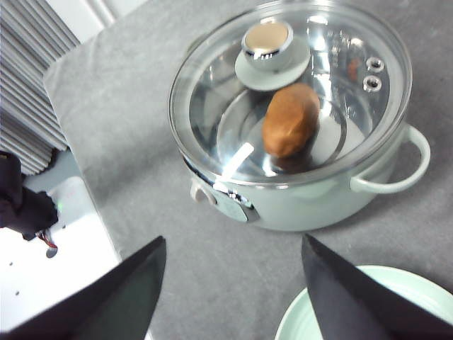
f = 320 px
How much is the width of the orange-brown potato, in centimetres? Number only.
6.5

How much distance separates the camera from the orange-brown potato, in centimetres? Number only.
34.3

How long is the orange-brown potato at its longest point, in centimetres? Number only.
9.2

